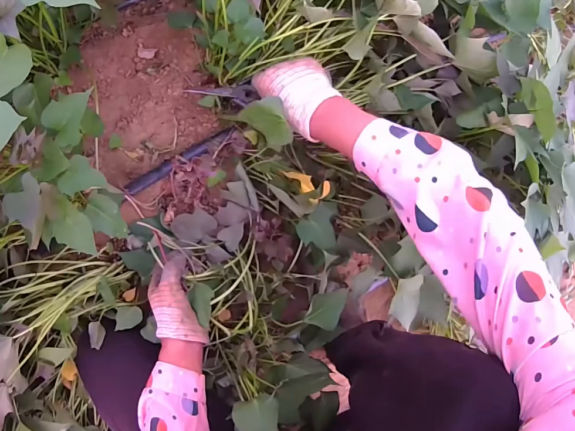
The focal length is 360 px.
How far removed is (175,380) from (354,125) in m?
0.359

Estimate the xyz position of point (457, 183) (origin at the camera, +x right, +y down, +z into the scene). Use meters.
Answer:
(0.159, -0.031, 0.310)

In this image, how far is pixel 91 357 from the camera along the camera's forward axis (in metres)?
0.417

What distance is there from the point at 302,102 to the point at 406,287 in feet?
0.896

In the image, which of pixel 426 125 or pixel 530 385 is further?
pixel 426 125

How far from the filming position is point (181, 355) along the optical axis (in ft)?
1.328

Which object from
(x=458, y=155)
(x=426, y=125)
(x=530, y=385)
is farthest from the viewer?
(x=426, y=125)

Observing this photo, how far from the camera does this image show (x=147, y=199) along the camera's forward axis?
0.525m

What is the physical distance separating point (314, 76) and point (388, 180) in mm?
152

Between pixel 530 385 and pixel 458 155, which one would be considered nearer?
pixel 530 385

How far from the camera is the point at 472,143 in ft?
1.740

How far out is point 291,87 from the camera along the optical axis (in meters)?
0.403

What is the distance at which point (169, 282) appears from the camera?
0.421 m

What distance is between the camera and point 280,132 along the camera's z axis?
417 mm

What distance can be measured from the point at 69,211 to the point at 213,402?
0.332 m

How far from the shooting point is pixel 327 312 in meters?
0.487

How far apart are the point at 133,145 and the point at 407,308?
47.2cm

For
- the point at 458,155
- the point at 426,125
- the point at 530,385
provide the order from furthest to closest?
the point at 426,125
the point at 458,155
the point at 530,385

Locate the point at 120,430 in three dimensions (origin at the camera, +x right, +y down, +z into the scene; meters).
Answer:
(-0.224, 0.302, 0.397)

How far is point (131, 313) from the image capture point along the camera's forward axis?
1.509ft

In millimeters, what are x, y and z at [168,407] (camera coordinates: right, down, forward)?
(-136, 228, 368)

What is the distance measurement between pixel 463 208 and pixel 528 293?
0.330 ft
